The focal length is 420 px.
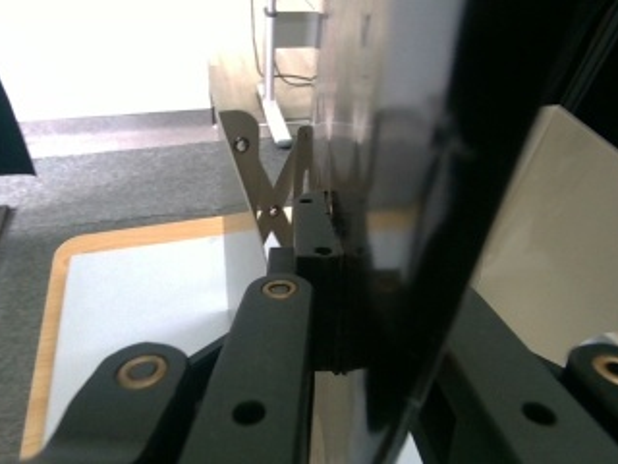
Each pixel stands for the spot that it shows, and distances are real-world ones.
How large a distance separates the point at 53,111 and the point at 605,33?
6.312 feet

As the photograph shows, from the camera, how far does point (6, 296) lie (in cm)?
107.8

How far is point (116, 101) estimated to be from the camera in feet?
5.165

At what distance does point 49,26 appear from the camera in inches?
53.05

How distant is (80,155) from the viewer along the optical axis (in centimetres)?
153.8

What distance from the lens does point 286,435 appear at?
48mm

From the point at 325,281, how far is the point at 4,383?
3.662 feet

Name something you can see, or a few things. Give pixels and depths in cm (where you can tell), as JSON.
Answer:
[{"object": "pale rounded rack panel", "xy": [599, 254], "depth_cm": 23.8}, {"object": "dark glossy magazine", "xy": [414, 174]}]

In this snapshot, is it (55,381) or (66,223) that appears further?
(66,223)

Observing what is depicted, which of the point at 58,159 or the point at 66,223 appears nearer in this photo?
the point at 66,223

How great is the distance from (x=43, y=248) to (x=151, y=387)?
1.367 metres

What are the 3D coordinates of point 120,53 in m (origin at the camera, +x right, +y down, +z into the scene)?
(-0.663, -0.629, 1.468)

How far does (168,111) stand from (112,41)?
30.9 centimetres

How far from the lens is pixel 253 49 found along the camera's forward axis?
2285 mm

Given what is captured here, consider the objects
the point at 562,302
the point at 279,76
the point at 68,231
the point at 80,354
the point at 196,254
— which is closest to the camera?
the point at 562,302

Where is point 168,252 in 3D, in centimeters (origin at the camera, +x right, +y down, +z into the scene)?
(-12.6, 1.8, 37.9)

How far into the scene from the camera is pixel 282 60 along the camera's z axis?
228.4 cm

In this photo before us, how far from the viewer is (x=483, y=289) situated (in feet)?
1.158
